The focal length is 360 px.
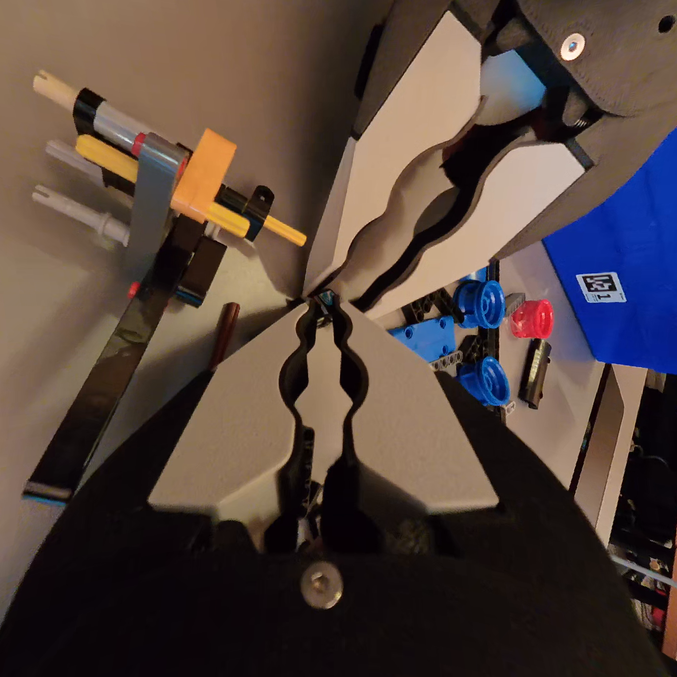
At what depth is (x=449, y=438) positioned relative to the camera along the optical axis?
77mm

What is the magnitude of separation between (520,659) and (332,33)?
0.720ft

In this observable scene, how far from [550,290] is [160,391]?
1.117 feet

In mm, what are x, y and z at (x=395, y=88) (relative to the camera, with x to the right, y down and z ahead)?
(17, -76, 110)

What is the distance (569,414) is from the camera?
0.371 metres

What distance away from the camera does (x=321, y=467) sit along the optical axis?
0.167 m

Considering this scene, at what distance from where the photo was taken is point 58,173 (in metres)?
0.101

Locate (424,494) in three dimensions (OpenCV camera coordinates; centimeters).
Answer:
(1.5, 2.8, 6.6)

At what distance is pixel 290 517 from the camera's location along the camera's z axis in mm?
149

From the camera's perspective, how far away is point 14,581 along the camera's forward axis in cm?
9.6

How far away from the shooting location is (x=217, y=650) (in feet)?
0.141

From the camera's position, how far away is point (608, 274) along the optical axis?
315 millimetres

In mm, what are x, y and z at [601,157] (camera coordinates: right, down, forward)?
(85, -59, 119)

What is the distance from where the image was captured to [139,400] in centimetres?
11.7

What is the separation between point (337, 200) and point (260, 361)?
68mm

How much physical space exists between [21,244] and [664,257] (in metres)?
0.376

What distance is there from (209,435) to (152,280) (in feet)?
0.148

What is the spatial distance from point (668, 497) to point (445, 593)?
1.932 m
